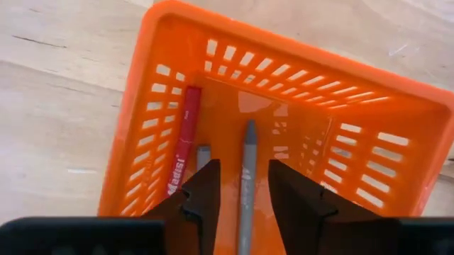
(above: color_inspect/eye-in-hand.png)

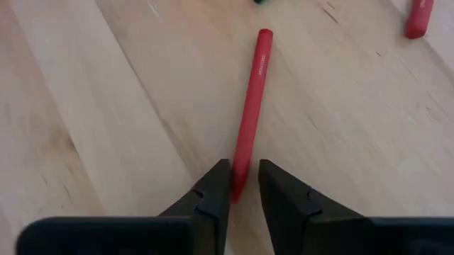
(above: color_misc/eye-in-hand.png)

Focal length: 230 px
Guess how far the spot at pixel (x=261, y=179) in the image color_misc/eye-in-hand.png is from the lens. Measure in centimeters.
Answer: 10.0 cm
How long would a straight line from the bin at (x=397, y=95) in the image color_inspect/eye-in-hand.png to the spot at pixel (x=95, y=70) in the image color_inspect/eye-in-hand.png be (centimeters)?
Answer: 14.2 cm
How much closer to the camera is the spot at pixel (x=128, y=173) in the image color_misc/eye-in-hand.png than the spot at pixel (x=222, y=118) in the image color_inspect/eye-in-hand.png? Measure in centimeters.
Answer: 2.1 cm
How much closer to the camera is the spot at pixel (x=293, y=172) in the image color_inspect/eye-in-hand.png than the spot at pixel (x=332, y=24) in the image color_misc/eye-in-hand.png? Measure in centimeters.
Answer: 2.8 cm
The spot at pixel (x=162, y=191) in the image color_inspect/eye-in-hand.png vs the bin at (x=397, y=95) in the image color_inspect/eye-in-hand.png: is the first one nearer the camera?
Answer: no
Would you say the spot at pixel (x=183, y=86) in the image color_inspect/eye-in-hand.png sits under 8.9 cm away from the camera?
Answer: no
